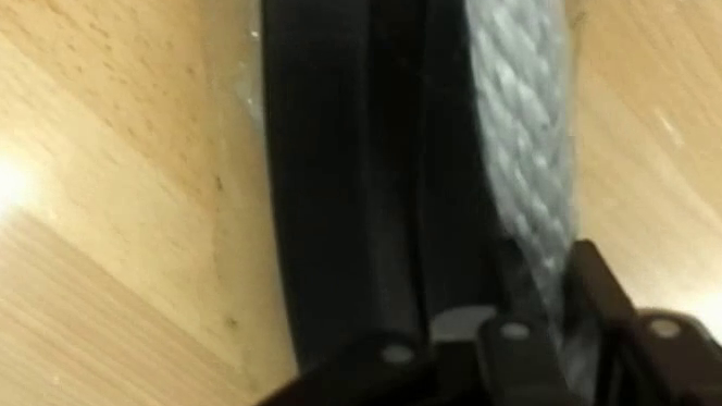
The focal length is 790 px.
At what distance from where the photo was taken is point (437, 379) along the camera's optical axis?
0.406 feet

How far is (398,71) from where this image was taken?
194 mm

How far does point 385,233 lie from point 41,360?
0.162 m

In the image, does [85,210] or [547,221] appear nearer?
[547,221]

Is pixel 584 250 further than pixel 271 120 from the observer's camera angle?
No

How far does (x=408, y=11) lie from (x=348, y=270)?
6.6cm

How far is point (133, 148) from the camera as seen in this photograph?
0.881 ft

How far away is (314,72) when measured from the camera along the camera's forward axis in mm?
191

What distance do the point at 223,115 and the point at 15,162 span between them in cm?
9.6

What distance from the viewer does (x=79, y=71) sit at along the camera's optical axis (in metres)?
0.259

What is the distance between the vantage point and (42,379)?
299 mm

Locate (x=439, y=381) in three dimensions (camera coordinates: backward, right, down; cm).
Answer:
(-12.5, 1.3, 2.9)

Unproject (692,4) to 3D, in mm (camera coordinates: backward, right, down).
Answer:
(-253, 106, -63)

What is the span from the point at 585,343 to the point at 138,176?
0.573 feet

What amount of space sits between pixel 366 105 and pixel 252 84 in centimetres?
3.0

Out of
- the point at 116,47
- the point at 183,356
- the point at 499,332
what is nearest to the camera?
the point at 499,332

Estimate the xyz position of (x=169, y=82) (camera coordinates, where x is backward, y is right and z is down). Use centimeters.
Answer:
(-26.1, -6.1, -3.8)

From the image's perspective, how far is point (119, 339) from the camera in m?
0.293

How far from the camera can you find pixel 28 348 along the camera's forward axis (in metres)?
0.294

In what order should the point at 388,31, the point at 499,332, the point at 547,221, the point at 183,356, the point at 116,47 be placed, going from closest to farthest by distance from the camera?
the point at 499,332 → the point at 547,221 → the point at 388,31 → the point at 116,47 → the point at 183,356

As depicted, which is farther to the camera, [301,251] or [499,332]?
[301,251]

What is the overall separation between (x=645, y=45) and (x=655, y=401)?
0.565 ft

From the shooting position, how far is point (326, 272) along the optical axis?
20.6 cm
